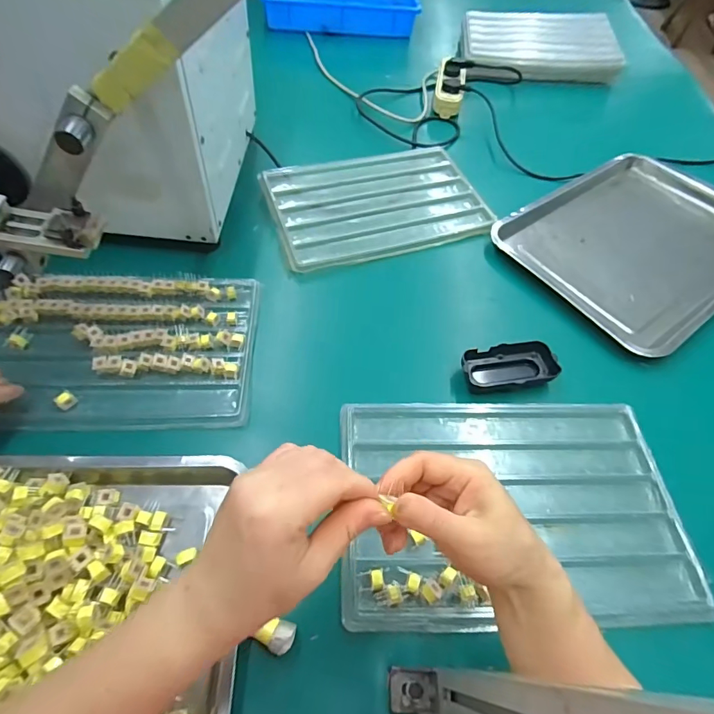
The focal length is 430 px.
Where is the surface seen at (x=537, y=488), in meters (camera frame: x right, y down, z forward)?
(0.189, 0.138, 0.450)

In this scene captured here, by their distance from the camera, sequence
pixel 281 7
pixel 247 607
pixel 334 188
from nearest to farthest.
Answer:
pixel 247 607 < pixel 334 188 < pixel 281 7

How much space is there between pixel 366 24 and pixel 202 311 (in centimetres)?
88.5

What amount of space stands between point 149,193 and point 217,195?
0.081 m

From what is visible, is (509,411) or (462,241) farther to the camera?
(462,241)

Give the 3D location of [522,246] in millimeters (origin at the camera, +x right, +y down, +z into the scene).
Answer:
(243, -161, 628)

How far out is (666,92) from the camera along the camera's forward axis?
0.907 m

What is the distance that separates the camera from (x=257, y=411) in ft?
1.889

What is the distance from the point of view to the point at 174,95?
1.381ft

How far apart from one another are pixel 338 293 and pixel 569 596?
0.447 metres

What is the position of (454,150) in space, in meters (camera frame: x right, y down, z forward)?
(0.178, -0.376, 0.782)

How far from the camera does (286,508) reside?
20.9 centimetres

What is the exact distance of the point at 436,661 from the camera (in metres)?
0.352

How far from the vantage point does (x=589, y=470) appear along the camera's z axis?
44.8cm

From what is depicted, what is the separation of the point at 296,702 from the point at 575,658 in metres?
0.213

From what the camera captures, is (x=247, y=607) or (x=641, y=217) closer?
(x=247, y=607)

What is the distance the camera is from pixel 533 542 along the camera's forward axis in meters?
0.260

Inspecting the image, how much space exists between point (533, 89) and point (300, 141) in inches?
20.28

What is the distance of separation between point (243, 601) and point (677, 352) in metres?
0.573

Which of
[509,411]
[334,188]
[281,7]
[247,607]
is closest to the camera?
[247,607]

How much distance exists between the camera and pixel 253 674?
331 millimetres

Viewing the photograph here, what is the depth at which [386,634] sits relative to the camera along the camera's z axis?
0.362 metres

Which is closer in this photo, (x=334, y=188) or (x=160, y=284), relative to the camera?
(x=160, y=284)
